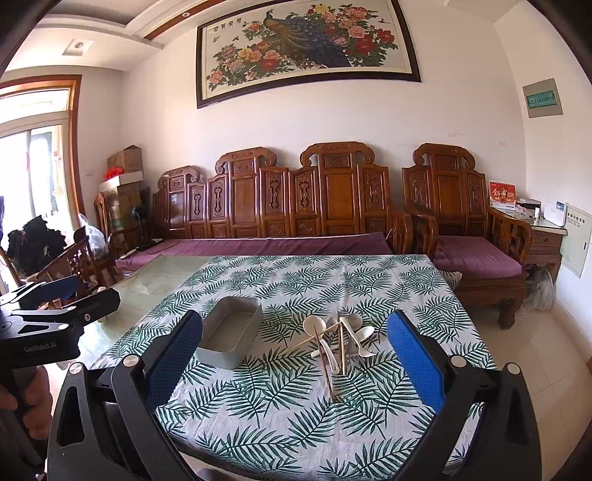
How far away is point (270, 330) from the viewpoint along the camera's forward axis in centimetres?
53.6

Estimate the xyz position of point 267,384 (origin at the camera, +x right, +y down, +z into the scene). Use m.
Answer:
(-0.052, 0.257, 0.380)

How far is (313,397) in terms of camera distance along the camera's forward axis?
343 millimetres

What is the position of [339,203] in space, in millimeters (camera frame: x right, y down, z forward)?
(300, -310, 1493)

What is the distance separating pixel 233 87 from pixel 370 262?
1.660 metres

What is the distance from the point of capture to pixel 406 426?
25.0 centimetres

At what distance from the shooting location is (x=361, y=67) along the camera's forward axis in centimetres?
118.1

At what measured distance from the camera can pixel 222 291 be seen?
2.410ft

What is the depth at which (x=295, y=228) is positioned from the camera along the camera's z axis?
5.210 ft

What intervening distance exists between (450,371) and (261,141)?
5.772 ft

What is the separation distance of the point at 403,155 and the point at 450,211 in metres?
0.506

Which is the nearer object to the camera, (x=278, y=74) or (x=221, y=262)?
(x=221, y=262)

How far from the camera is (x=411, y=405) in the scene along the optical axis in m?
0.285

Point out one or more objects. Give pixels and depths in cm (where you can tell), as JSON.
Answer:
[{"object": "side cabinet", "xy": [544, 241]}, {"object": "leaf-print tablecloth", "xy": [296, 403], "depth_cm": 33.3}, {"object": "grey rectangular tin", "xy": [231, 331], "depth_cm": 53.5}]

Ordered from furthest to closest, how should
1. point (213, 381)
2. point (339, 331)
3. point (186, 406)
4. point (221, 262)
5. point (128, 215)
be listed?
point (128, 215) > point (221, 262) > point (339, 331) > point (213, 381) > point (186, 406)

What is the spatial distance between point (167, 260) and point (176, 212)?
0.977 metres

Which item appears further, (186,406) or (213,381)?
(213,381)

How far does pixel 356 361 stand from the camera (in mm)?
411
